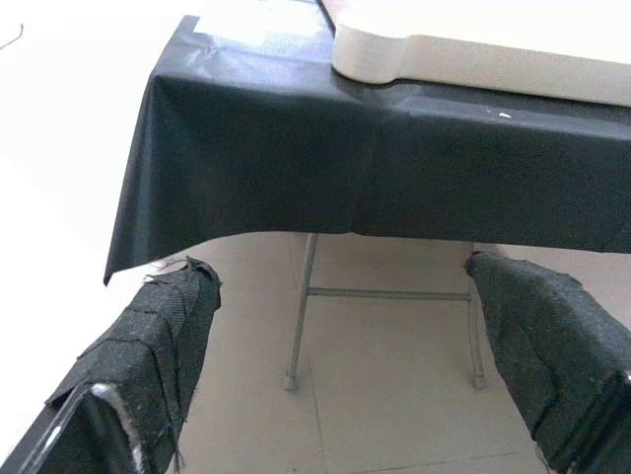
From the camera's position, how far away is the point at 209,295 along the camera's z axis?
3.58 inches

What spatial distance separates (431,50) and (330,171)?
5.17 inches

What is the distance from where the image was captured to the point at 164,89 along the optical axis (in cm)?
25.1

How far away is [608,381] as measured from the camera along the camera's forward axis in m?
0.060

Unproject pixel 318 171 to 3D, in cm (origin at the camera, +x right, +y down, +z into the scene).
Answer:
(0.1, -4.8, 29.7)

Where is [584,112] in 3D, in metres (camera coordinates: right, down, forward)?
(0.235, -0.110, 0.350)

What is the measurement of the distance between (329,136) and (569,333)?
235 millimetres

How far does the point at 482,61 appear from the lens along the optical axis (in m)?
0.332

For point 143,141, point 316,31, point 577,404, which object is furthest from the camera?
point 316,31

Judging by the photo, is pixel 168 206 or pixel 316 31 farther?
pixel 316 31

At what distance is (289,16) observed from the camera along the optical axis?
0.405m

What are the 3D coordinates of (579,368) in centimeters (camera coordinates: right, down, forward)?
(4.2, 2.1, 6.4)

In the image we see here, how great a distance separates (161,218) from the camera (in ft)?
0.950

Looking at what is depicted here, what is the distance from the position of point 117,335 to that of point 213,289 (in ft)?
0.094

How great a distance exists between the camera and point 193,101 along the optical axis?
25.8 cm

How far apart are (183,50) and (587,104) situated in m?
0.357

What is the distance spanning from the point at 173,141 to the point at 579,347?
0.261 m

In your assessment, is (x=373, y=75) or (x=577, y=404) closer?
(x=577, y=404)

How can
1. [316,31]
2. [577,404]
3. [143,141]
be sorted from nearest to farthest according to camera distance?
[577,404] < [143,141] < [316,31]

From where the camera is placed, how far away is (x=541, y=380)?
73mm

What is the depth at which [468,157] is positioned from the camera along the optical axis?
0.308 meters

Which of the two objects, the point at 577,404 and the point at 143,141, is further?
the point at 143,141

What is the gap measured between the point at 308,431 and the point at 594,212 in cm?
64.7
